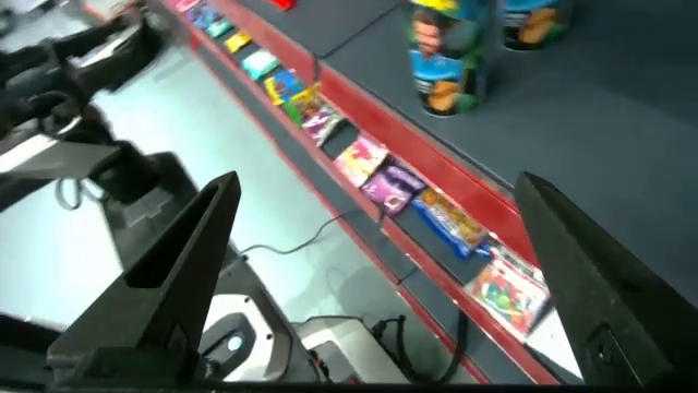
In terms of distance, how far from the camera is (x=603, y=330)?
0.249 ft

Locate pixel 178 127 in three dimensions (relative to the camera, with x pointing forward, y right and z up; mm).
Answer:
(2105, -980, 408)

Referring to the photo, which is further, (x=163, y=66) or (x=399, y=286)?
(x=163, y=66)

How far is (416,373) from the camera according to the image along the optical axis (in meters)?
1.07

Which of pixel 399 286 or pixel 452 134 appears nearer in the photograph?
pixel 452 134

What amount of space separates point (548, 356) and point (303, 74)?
57.4 cm

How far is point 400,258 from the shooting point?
1.14 m

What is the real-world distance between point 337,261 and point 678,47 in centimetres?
114.4

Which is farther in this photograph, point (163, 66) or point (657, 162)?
point (163, 66)

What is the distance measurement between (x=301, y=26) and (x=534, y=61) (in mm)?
325

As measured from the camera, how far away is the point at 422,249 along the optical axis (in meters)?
0.72

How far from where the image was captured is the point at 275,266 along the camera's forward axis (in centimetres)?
143.9

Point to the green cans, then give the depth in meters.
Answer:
(447, 60), 0.285 meters

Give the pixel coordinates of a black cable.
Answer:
(316, 236)

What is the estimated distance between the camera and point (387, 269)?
1159mm

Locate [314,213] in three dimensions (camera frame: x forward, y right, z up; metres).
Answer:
(1.482, -0.124, -0.071)

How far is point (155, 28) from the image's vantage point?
2.74 meters

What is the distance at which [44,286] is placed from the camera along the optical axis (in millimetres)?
1746

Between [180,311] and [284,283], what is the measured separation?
1.36 m
